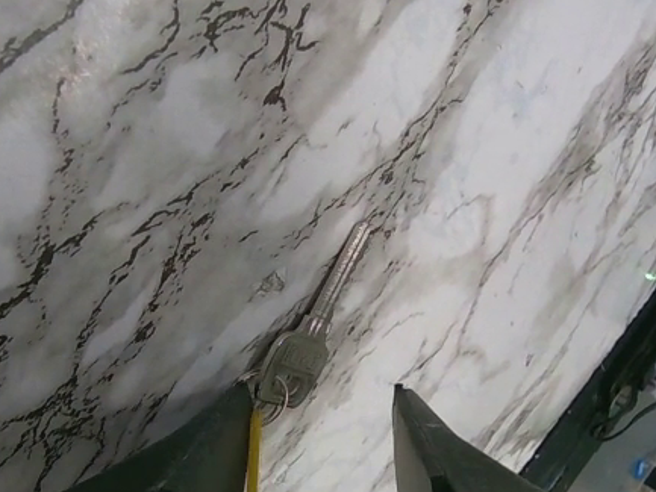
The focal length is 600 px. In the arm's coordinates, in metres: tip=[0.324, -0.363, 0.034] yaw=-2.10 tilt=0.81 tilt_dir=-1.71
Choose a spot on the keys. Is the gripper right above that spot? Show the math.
Keys: at (306, 347)
Going straight down, the gripper lands at: (283, 376)
Offset right in the image ~ 0.009 m
Offset up in the image ~ 0.005 m
Image right, in the arm's axes = (cos(yaw), sin(yaw)) = (cos(-2.10), sin(-2.10)) = (-0.505, -0.863)
Image up, in the arm's axes = (-sin(yaw), cos(yaw)) = (0.863, -0.505)
Move = offset right * image right + offset up * image up = 0.009 * (-0.505, -0.863) + 0.005 * (0.863, -0.505) = (0.000, -0.010) m
Target = tip + move = (0.324, -0.363) + (0.000, -0.010) = (0.324, -0.373) m
Length of the move = sqrt(0.000**2 + (-0.010)**2) = 0.010 m
Lined up (within 0.02 m)? 0.010 < 0.02, so yes
